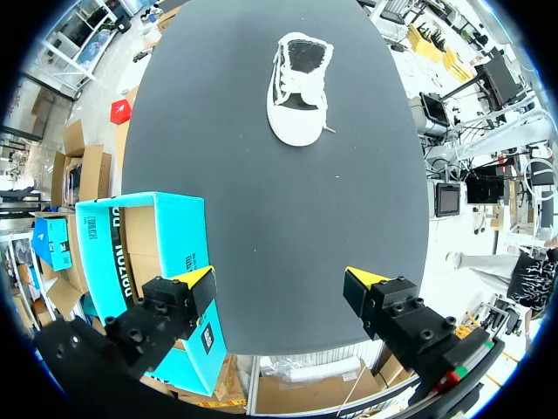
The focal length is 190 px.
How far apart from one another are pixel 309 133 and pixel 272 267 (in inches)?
9.35

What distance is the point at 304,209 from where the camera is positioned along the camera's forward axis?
0.32 m

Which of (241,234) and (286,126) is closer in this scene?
(286,126)

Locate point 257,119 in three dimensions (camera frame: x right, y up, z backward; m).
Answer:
(-0.042, 0.158, -0.312)

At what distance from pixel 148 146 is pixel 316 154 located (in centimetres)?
35.1

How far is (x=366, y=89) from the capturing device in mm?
317

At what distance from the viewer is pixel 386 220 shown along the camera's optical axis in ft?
1.05

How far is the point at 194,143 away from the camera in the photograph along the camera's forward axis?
31.0 cm

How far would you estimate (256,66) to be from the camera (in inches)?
12.23

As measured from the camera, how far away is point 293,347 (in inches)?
12.45

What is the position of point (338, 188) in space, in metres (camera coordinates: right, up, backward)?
(0.103, 0.030, -0.316)

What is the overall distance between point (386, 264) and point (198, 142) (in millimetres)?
444

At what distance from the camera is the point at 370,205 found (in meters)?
0.32

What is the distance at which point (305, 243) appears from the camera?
31.6 cm

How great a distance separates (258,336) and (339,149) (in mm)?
408

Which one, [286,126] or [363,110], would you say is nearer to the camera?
[286,126]

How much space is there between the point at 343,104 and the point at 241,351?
0.57 metres

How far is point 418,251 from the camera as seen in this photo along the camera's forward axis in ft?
1.06

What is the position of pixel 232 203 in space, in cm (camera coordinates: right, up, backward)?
(-8.4, 0.2, -31.2)

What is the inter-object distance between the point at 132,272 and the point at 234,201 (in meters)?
0.30
